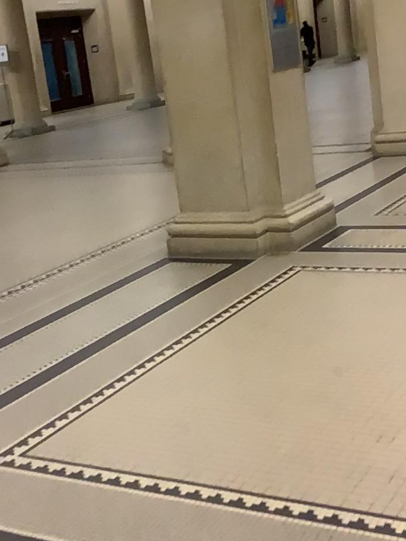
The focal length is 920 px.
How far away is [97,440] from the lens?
3.49m

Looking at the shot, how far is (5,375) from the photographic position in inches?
169

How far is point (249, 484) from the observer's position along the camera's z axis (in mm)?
3016

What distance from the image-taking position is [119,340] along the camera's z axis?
4596 mm

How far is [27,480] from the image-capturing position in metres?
3.26

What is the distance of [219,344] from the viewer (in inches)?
172

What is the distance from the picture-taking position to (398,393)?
358cm

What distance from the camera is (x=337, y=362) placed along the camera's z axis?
3.97 meters
